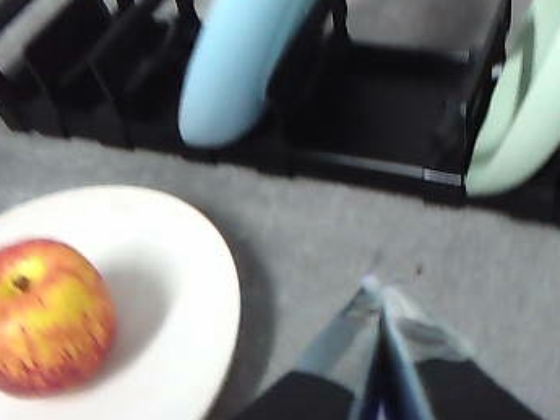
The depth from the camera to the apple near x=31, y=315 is 35.5 cm.
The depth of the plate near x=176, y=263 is 43.2 cm.
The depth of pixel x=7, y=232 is 46.4 cm.
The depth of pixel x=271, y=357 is 39.0 cm.
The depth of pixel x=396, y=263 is 40.3 cm.
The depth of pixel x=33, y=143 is 54.3 cm.
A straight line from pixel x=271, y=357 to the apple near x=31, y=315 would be 11.6 cm long.
